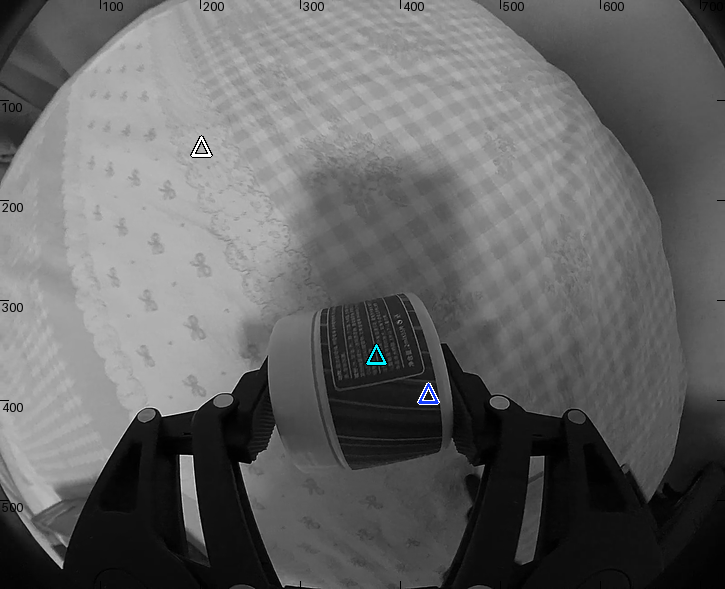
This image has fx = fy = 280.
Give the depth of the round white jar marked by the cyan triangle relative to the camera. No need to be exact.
8 centimeters
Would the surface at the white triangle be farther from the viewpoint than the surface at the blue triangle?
Yes
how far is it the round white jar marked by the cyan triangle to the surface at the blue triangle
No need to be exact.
2 centimeters
